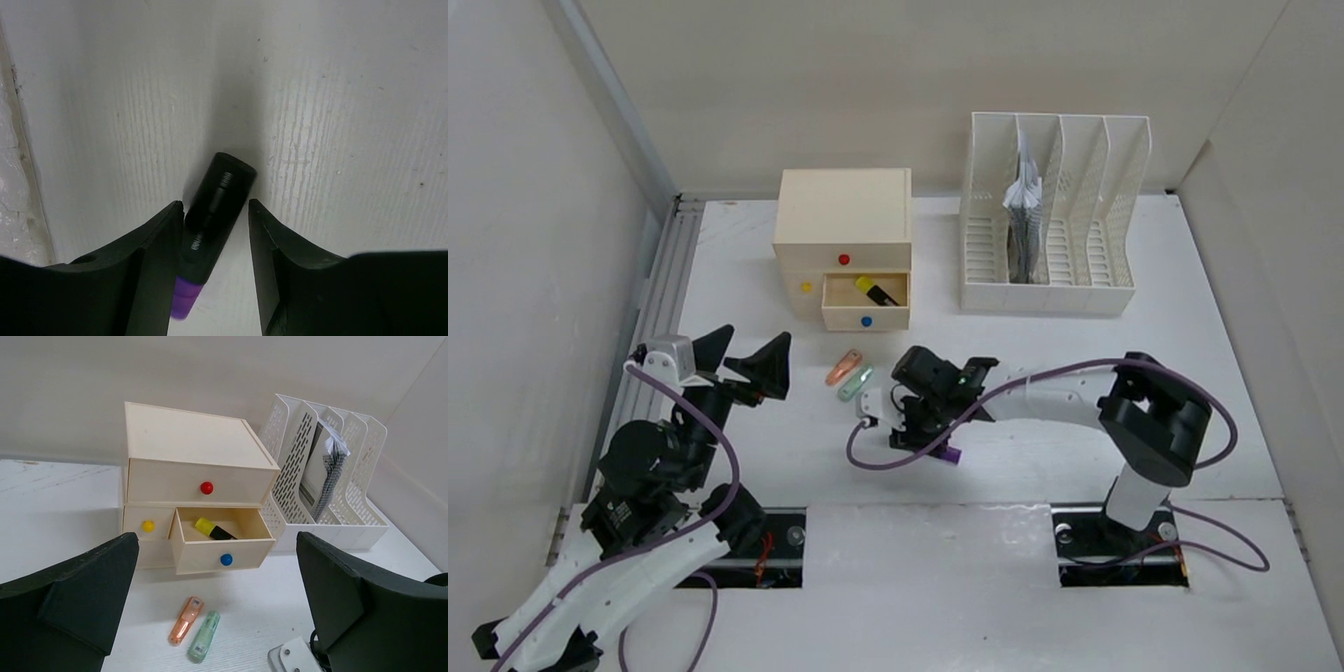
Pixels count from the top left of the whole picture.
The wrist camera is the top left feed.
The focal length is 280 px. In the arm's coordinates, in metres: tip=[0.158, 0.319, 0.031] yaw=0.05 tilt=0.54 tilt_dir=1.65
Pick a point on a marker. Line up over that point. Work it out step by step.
Marker: pixel (216, 210)
Where the gripper would land: (215, 205)
Error right in the picture ≈ 0.001 m
Error up in the picture ≈ 0.003 m
Picture right, in the arm's axes = (cos(yaw), sin(yaw)) = (cos(0.05), sin(0.05)) = (0.999, 0.050)
Picture up, in the arm's axes = (-sin(yaw), cos(yaw)) = (-0.050, 0.999)
Move = error right × picture right + error up × picture up = 0.001 × (0.999, 0.050) + 0.003 × (-0.050, 0.999) = (0.001, 0.003) m
New position = tip + move = (0.158, 0.319) + (0.001, 0.003) = (0.159, 0.322) m
Distance to move = √(0.001² + 0.003²) = 0.003 m
Lined up before moving (within 0.02 m)? 0.003 < 0.02, so yes
